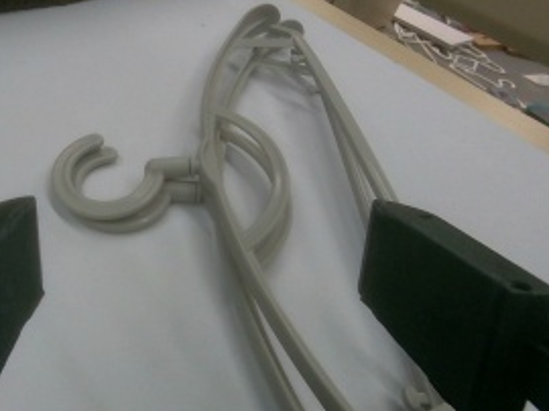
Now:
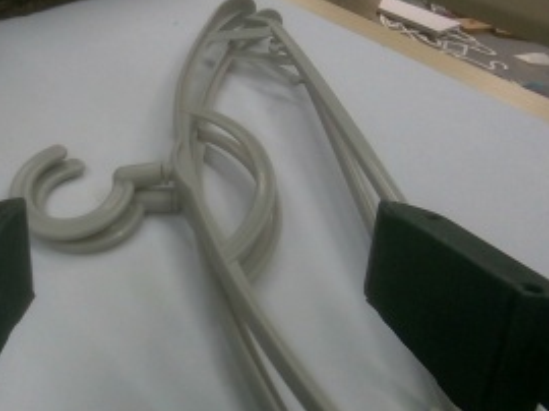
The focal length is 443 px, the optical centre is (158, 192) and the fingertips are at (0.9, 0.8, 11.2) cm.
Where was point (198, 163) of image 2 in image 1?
[220, 161]
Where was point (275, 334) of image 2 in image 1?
[283, 315]
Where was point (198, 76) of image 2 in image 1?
[223, 79]
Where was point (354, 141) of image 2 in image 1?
[362, 152]
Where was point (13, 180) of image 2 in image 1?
[54, 162]
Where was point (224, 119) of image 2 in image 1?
[246, 121]
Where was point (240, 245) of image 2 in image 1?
[256, 236]
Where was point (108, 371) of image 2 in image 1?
[132, 340]
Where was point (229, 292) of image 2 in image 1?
[244, 276]
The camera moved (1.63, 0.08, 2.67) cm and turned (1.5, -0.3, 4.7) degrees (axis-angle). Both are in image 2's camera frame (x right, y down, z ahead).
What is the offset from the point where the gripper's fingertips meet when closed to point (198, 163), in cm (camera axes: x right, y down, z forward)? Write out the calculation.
Same point in image 1: (220, 161)
Lens distortion: small
Without the rotation = (220, 161) rotated by (-1.5, 0.3, -4.7) degrees = (220, 168)
Parallax in x = 220 − 198 = 22 px
Pixels from centre = 220 − 158 = 62 px
Depth = (focal length × move right − pixels from centre × move ahead) / parallax = (443 × 1.63 − 62 × 2.67) / 22 = (722.09 − 165.54) / 22 = 556.55 / 22 = 25.3 cm
Right of the camera = (x − centre x) × depth / focal length = (198 − 158) × 25.3 / 443 = 2.3 cm
Down from the camera = (y − centre y) × depth / focal length = (163 − 192) × 25.3 / 443 = -1.7 cm
Offset = (right, down, depth) − fingertips = (2.3, -1.7, 25.3) − (0.9, 0.8, 11.2) = (1.4, -2.5, 14.1) cm
Between the fingers? no
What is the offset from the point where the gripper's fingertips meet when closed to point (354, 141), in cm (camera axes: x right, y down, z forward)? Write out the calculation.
Same point in image 1: (362, 152)
Lens distortion: small
Without the rotation = (362, 152) rotated by (-1.5, 0.3, -4.7) degrees = (361, 147)
Parallax in x = 361 − 354 = 7 px, too small to triangulate
Depth ≈ 27.4 cm
Right of the camera = (x − centre x) × depth / focal length = (354 − 158) × 27.4 / 443 = 12.1 cm
Down from the camera = (y − centre y) × depth / focal length = (141 − 192) × 27.4 / 443 = -3.2 cm
Offset = (right, down, depth) − fingertips = (12.1, -3.2, 27.4) − (0.9, 0.8, 11.2) = (11.2, -4.0, 16.2) cm
Between the fingers? no
